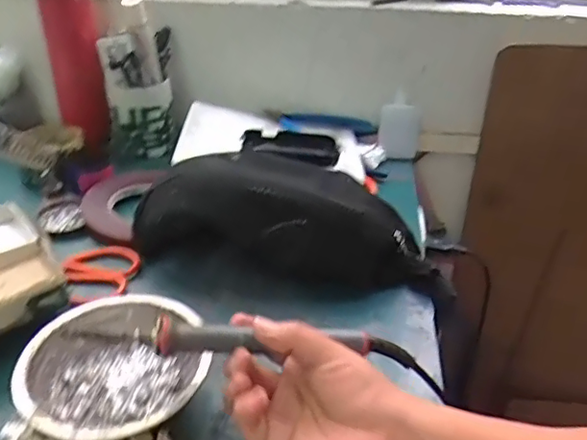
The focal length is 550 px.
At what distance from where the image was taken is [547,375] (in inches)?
36.86

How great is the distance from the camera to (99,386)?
15.40 inches

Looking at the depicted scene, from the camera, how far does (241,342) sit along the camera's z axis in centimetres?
35.2

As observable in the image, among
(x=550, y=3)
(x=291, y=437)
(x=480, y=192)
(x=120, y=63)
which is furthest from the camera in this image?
(x=480, y=192)

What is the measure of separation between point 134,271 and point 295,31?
0.363m

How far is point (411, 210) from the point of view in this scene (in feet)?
2.181

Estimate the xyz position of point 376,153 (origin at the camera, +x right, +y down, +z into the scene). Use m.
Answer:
(0.103, -0.084, 0.696)

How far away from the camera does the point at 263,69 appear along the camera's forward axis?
2.458 feet

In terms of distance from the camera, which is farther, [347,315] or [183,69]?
[183,69]

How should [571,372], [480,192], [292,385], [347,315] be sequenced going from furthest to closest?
1. [571,372]
2. [480,192]
3. [347,315]
4. [292,385]

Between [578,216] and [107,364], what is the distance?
2.064ft

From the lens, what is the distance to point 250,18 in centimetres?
68.5

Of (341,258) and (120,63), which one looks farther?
(120,63)

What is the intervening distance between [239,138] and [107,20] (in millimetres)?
252

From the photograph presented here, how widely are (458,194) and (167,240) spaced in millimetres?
418

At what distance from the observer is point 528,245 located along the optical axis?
0.795 meters

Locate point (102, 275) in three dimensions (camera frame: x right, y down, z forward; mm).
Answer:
(-178, 51, 508)

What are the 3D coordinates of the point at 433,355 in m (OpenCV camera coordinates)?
(0.112, 0.109, 0.446)

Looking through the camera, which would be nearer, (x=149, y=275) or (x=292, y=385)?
(x=292, y=385)

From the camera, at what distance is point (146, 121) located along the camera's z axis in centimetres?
69.1

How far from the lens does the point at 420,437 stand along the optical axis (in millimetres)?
313

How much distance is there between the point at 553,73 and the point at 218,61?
41.7cm

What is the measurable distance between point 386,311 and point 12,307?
31.0 centimetres
